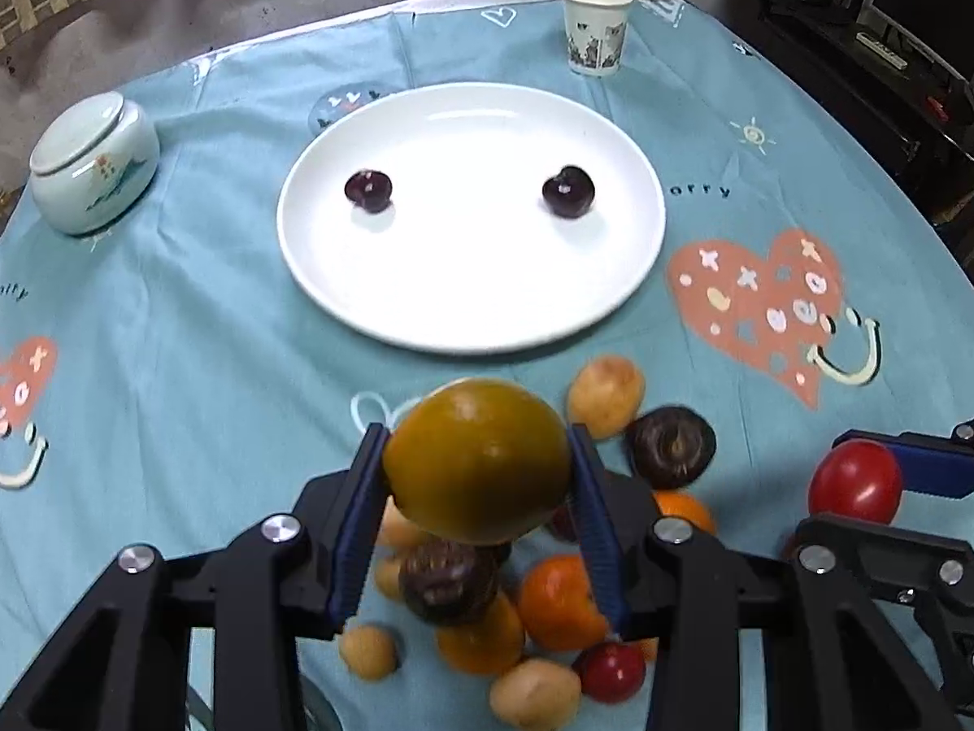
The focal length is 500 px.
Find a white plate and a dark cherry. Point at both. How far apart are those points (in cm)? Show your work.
White plate: at (467, 266), depth: about 31.2 cm
Dark cherry: at (571, 189), depth: about 31.6 cm
Difference in the image plane: about 8.5 cm
Depth difference = 31.6 - 31.2 = 0.4 cm
Distance = sqrt(difference in the image plane^2 + depth difference^2) = sqrt(8.5^2 + 0.4^2) = 8.5 cm
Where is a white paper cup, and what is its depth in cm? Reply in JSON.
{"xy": [594, 9], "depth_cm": 39.2}
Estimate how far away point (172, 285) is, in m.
0.31
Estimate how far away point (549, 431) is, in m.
0.10
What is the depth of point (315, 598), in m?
0.06
